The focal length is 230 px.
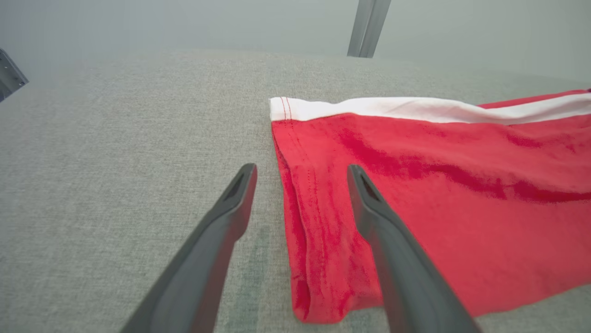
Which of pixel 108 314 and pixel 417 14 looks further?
pixel 417 14

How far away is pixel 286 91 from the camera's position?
0.785 ft

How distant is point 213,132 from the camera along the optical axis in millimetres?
191

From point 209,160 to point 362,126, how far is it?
0.122m

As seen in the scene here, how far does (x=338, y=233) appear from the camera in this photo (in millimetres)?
132

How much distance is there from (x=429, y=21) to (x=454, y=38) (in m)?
0.096

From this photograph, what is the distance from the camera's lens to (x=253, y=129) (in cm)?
19.6

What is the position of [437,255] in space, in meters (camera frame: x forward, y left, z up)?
(0.127, -0.082, -0.055)

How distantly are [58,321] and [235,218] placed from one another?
4.69 inches

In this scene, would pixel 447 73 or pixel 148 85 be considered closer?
pixel 148 85

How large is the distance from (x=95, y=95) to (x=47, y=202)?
0.424ft

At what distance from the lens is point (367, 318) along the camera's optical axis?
0.378 feet

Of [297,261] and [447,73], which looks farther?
[447,73]

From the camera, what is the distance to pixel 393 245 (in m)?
0.069

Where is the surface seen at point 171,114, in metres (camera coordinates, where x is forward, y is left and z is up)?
(0.204, 0.113, 0.040)

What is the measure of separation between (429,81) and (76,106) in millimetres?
396

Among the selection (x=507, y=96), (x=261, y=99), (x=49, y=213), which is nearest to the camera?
(x=49, y=213)

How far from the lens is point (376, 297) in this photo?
0.114 meters

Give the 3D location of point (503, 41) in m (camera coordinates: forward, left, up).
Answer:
(0.595, -0.574, 0.324)

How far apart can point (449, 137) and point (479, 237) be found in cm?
8.5

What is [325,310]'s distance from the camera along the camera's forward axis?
0.107m

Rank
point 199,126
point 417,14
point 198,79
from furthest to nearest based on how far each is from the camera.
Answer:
point 417,14 → point 198,79 → point 199,126

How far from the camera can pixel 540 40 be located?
58.9 cm
